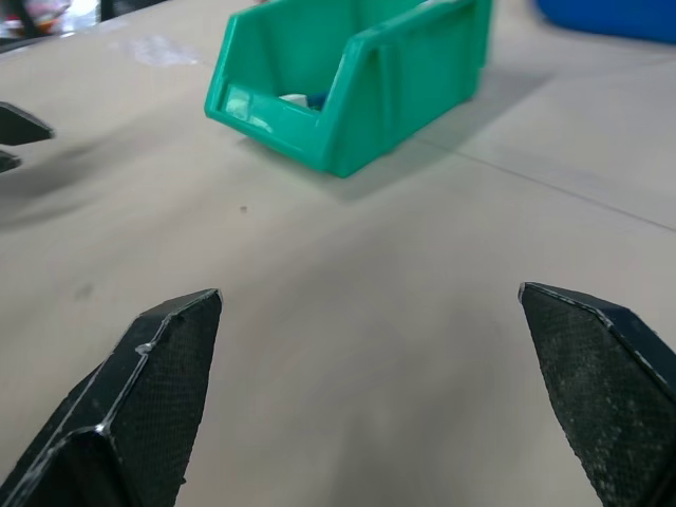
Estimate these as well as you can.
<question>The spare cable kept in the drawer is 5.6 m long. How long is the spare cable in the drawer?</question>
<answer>5.6 m</answer>
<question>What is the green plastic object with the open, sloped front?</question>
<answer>A storage bin</answer>
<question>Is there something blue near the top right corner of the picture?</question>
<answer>Yes</answer>
<question>Please determine how far apart the bin @ (350, 85) and the surface at (412, 370) are. Tell me briefly.</question>
<answer>approx 13.6 cm</answer>
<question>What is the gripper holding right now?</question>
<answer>Nothing</answer>
